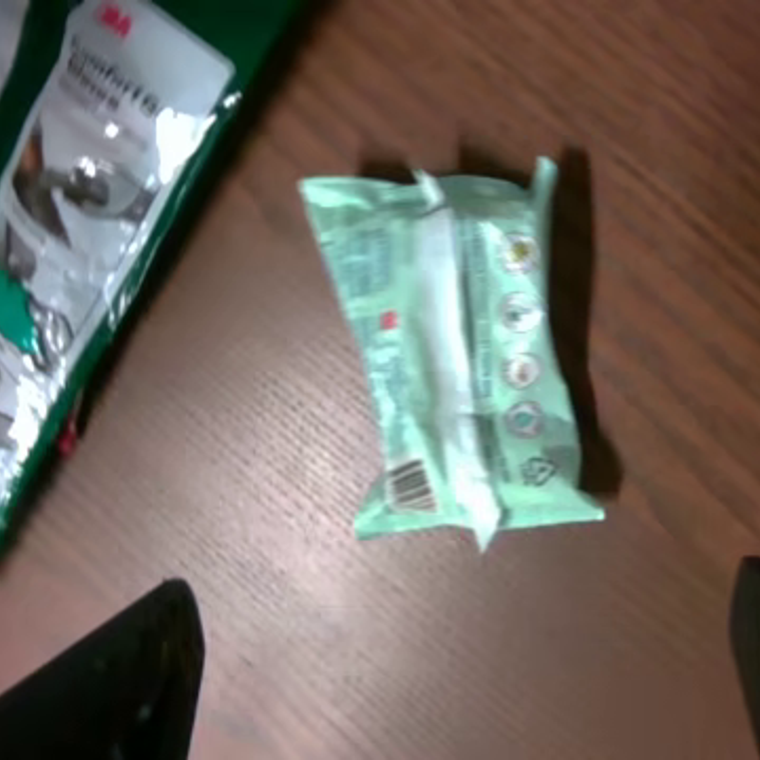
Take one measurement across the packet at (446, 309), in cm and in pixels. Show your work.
Physical size ≈ 12.0 cm
Edge pixels: (428, 176), (478, 544)
Size in pixels = √((478 − 428)² + (544 − 176)²) = 371 px
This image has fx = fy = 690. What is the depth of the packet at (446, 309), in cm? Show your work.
Depth = focal length × physical size ÷ size in pixels = 690 × 12.0 ÷ 371 = 22.3 cm
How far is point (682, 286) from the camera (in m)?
0.225
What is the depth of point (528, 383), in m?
0.218
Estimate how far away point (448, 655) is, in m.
0.268
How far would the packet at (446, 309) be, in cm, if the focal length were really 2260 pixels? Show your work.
Depth = focal length × physical size ÷ size in pixels = 2260 × 12.0 ÷ 371 = 73.1 cm
